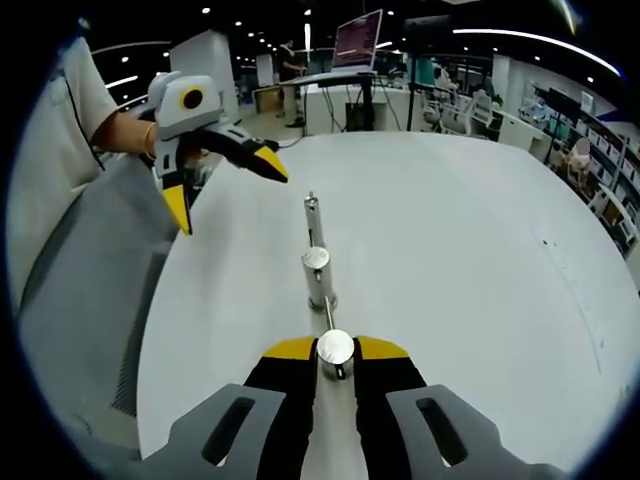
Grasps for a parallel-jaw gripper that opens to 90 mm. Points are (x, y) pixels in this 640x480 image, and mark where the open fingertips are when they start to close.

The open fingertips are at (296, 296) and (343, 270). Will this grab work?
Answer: Yes

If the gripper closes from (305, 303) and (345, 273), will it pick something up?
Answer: Yes

